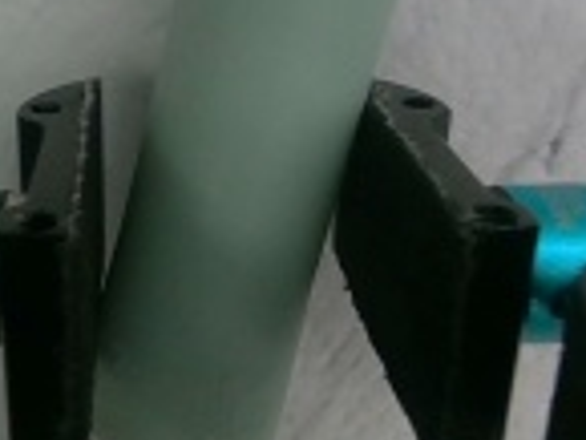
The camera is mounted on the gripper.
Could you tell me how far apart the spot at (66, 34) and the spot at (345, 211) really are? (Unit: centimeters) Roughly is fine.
4 centimeters.

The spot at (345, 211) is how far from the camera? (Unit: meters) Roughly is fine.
0.10 meters.

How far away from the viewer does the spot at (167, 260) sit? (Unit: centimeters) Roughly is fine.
9 centimeters.

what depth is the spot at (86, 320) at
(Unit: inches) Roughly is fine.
3 inches.

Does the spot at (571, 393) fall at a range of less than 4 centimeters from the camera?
No.

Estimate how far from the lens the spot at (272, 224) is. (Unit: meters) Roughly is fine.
0.09 meters.

